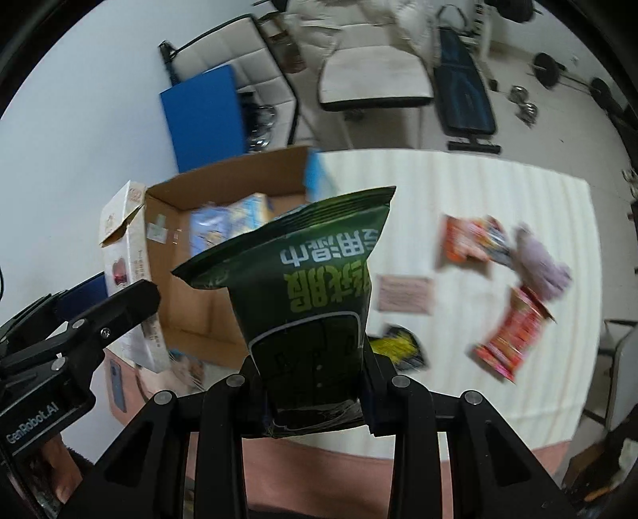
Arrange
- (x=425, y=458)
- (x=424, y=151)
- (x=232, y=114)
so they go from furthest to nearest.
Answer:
(x=232, y=114) → (x=424, y=151) → (x=425, y=458)

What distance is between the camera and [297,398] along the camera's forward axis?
8.8 centimetres

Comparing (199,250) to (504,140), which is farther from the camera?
(504,140)

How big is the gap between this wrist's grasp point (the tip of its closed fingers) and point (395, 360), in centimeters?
18.4

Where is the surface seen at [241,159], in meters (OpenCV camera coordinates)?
(-0.094, -0.138, 0.273)

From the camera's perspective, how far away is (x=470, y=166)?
28.8 cm

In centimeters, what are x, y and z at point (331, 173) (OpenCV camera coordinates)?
(2.2, -14.7, 35.1)

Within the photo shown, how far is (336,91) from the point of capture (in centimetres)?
71.9

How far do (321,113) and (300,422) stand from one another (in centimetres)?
144.9

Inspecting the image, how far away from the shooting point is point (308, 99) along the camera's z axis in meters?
1.219

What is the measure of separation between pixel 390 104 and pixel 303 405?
0.920 metres

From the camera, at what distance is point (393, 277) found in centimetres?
30.8

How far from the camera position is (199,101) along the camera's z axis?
2.038 ft

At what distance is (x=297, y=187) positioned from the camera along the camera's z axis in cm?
33.6

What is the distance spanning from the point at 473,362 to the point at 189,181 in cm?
47.9

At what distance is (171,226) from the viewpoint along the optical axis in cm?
41.0

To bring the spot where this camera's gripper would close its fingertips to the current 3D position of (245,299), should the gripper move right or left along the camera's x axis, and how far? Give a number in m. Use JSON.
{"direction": "left", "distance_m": 0.024}

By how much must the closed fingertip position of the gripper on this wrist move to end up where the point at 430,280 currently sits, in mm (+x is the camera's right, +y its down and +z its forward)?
(144, -24, 164)

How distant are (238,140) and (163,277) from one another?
1.790 feet

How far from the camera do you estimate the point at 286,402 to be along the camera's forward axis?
0.088 meters

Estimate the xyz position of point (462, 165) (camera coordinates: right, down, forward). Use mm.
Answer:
(214, -155, 292)

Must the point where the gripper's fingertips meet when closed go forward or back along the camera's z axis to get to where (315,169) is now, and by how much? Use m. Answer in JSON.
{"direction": "forward", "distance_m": 0.109}

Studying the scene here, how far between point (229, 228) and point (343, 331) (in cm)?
31.4

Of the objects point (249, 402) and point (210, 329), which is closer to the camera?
point (249, 402)

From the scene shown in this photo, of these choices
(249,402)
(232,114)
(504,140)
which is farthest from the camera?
(504,140)

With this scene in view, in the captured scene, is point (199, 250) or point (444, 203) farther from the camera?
point (199, 250)

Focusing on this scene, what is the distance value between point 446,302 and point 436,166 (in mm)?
193
